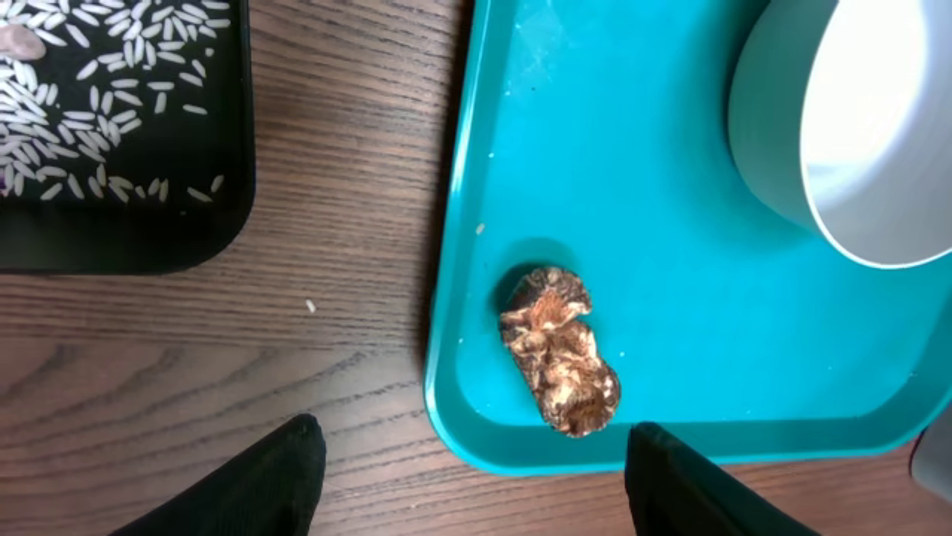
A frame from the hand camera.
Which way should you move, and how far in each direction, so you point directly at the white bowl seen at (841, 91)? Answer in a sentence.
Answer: 148 millimeters right and 52 millimeters up should do it.
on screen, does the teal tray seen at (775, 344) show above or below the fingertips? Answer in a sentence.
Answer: In the image, the teal tray seen at (775, 344) is above the fingertips.
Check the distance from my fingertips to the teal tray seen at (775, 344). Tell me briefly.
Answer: About 209 millimeters.
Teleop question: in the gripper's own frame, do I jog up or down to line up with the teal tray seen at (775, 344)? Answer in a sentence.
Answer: For pointing at the teal tray seen at (775, 344), the required vertical shift in the gripper frame is down.
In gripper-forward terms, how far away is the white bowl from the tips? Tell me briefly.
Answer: 136 millimeters or so.
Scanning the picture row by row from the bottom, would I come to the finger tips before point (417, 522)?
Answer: No.
